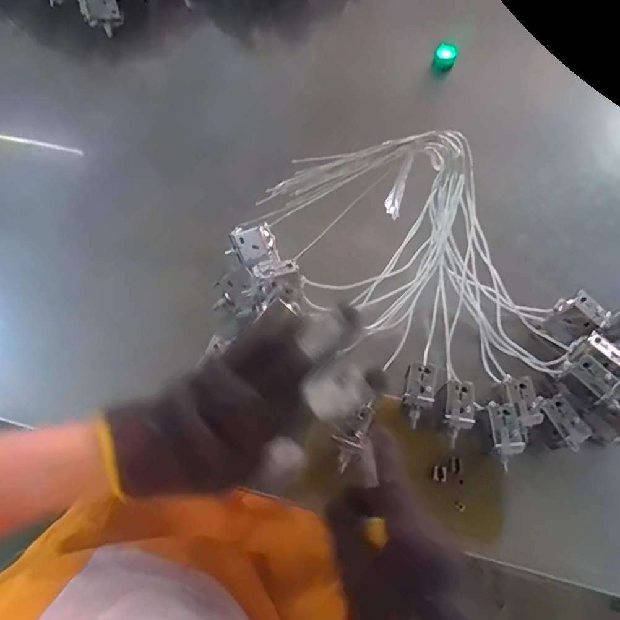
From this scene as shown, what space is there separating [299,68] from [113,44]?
0.28 m

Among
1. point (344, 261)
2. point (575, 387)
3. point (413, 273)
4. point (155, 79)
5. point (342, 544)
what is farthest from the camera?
point (155, 79)

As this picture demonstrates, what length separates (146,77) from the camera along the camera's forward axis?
0.70m

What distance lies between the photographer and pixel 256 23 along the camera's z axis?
734mm

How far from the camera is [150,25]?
0.72 m

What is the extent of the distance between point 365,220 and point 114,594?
0.46 meters

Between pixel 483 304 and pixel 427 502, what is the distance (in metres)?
0.21

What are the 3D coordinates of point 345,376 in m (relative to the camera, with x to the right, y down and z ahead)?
(0.022, 0.041, 0.283)

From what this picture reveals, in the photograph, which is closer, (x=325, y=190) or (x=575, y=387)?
(x=575, y=387)

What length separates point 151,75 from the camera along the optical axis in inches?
27.67

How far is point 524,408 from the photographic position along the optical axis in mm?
386

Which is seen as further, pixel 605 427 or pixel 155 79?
pixel 155 79

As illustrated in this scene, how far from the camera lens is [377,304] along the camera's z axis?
463 mm

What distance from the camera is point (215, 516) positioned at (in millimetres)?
574

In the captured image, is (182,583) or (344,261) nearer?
(182,583)

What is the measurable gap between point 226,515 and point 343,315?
1.322 feet

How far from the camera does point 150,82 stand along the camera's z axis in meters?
0.71

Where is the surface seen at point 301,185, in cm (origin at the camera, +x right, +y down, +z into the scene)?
(-0.9, -12.8, 47.8)

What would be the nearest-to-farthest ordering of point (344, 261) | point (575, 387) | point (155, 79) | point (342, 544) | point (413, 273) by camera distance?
point (342, 544)
point (575, 387)
point (413, 273)
point (344, 261)
point (155, 79)

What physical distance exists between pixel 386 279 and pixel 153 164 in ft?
1.60

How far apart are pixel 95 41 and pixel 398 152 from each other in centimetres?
53.9

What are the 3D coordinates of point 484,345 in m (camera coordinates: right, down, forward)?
(0.177, 0.036, 0.470)

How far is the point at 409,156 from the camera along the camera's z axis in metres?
0.46
